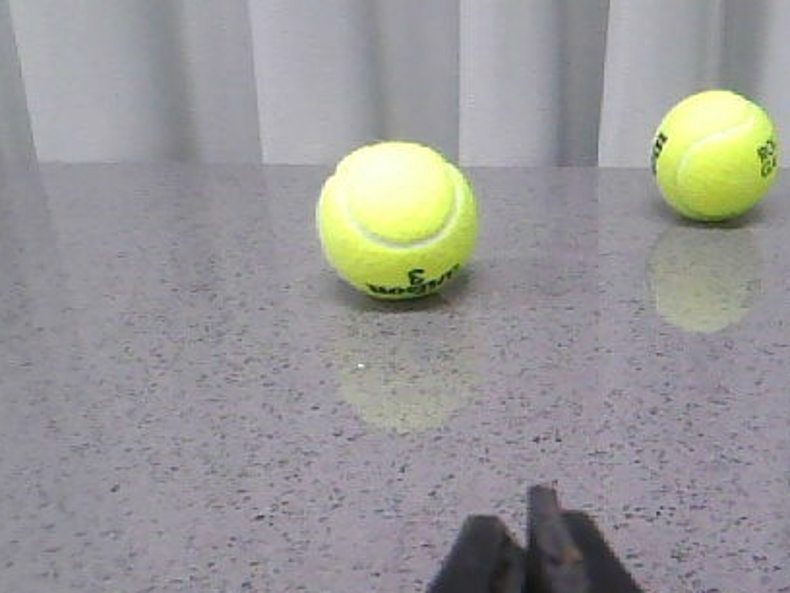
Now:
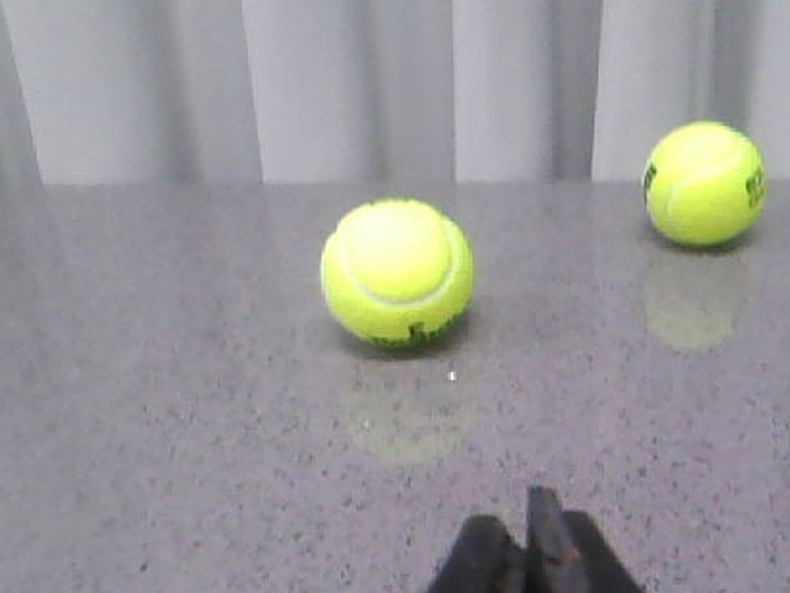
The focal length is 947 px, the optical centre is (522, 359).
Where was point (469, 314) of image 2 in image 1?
[471, 272]
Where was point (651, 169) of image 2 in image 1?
[661, 137]
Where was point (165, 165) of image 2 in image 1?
[163, 145]
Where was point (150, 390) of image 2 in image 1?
[134, 333]
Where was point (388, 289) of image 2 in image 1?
[387, 230]
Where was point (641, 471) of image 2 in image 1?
[652, 410]
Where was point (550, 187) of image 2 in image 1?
[556, 170]
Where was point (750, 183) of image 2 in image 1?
[762, 151]
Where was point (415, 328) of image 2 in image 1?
[415, 275]
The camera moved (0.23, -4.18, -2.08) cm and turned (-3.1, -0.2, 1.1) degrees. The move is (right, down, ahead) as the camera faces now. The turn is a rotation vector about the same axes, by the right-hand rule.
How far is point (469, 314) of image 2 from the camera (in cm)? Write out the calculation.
In image 1: (471, 272)
Lens distortion: small
Corrected for the turn = (471, 272) rotated by (3.1, 0.2, -1.1) degrees = (472, 221)
Shift in y = 221 - 314 = -93 px
Pixels from centre = 221 - 359 = -138 px
Depth = (focal length × move down - pixels from centre × move ahead) / shift = (947 × (-4.18) - (-138) × (-2.08)) / (-93) = (-3958.46 - 287.04) / (-93) = -4245.5 / (-93) = 45.7 cm
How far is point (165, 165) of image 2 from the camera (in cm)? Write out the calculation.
In image 1: (163, 145)
Lens distortion: small
Corrected for the turn = (163, 145) rotated by (3.1, 0.2, -1.1) degrees = (157, 98)
Shift in y = 98 - 165 = -67 px
Pixels from centre = 98 - 359 = -261 px
Depth = (focal length × move down - pixels from centre × move ahead) / shift = (947 × (-4.18) - (-261) × (-2.08)) / (-67) = (-3958.46 - 542.88) / (-67) = -4501.34 / (-67) = 67.2 cm
